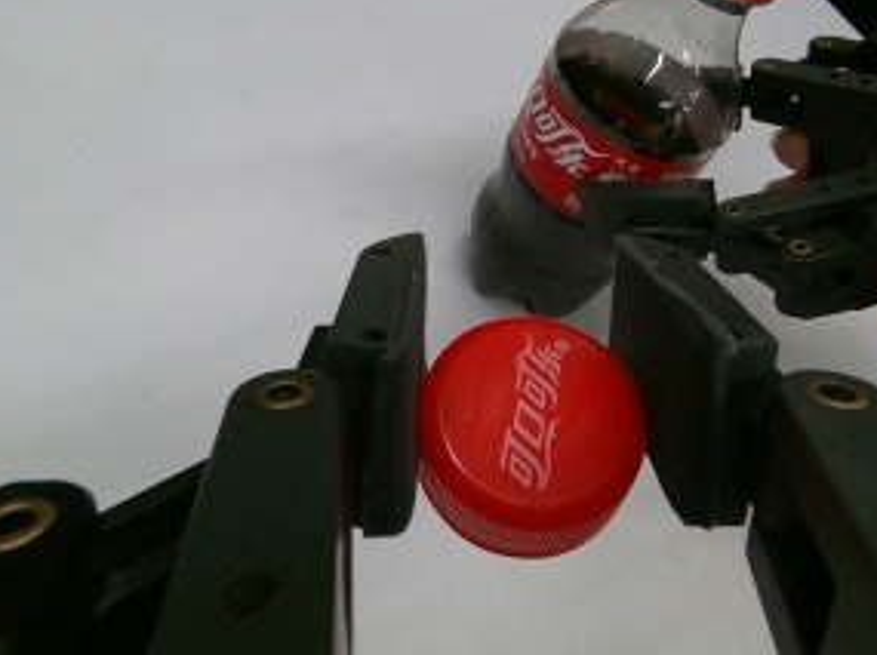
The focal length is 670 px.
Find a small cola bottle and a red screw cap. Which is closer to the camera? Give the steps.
Small cola bottle: at (607, 149), depth ≈ 20.1 cm
Red screw cap: at (530, 438), depth ≈ 8.4 cm
Depths: 8.4 < 20.1
Closer: red screw cap
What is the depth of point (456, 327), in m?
0.257
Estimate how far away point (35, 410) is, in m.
0.194
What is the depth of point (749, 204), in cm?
18.2
